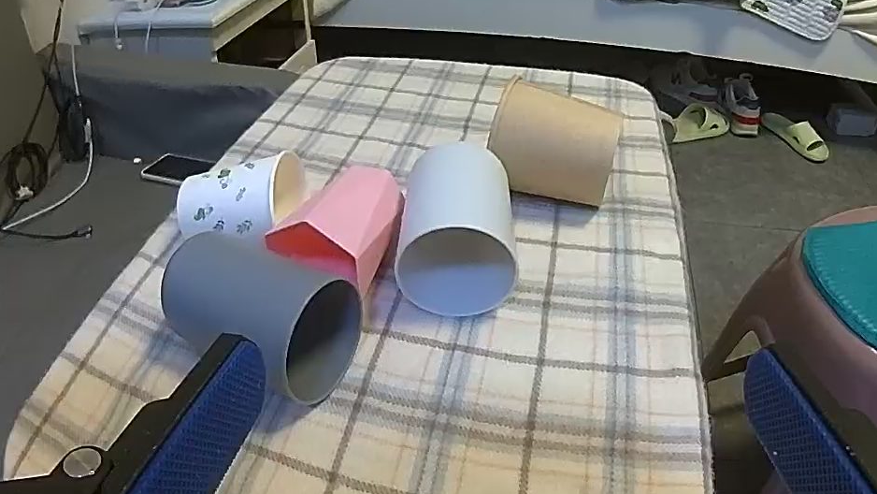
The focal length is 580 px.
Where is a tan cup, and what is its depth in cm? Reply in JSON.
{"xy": [556, 143], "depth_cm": 40.0}
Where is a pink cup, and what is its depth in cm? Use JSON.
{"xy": [338, 232], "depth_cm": 31.4}
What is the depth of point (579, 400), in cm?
29.2
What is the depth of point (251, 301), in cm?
25.7
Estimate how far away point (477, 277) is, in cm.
33.5
